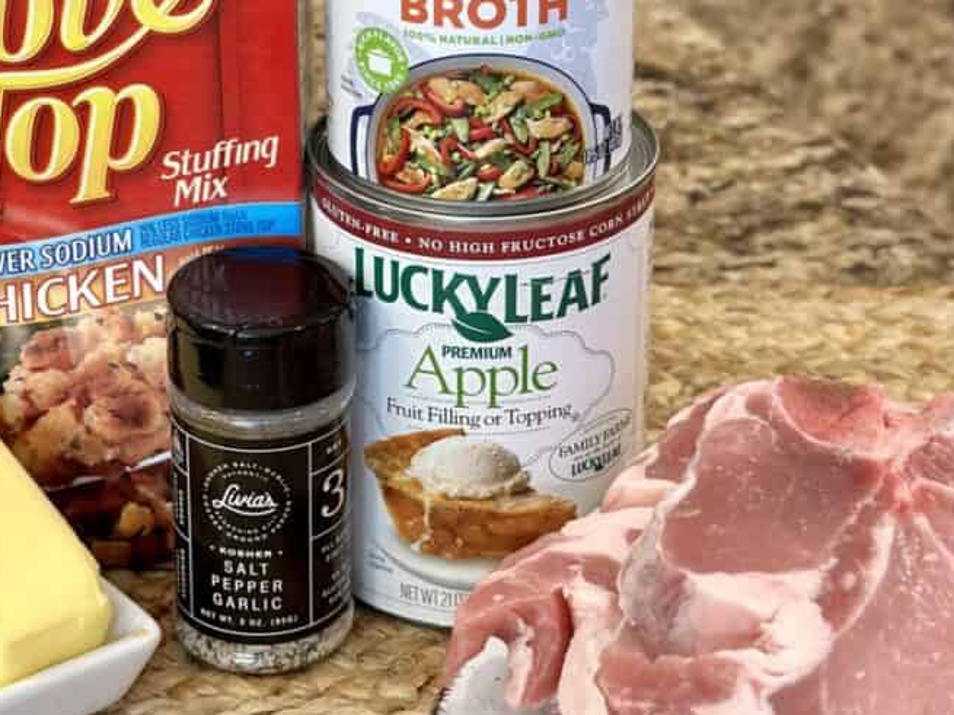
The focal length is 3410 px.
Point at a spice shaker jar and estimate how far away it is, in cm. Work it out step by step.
Location: (259, 456)
Edge pixels: (259, 246), (262, 670)
Size in pixels = √((262 - 259)² + (670 - 246)²) = 424 px
Real size ≈ 9.5 cm
Distance from the camera = focal length · real size / size in pixels = 3410 · 9.5 / 424 = 76.4 cm
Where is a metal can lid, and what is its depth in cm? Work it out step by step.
Location: (503, 213)
Edge pixels: (315, 179), (650, 187)
Size in pixels = √((650 - 315)² + (187 - 179)²) = 335 px
Real size ≈ 7.5 cm
Distance from the camera = focal length · real size / size in pixels = 3410 · 7.5 / 335 = 76.3 cm
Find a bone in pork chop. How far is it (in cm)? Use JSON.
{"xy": [883, 661], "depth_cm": 69.1}
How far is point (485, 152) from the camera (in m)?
0.75
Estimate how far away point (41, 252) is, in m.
0.79
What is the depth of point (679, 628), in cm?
69.9
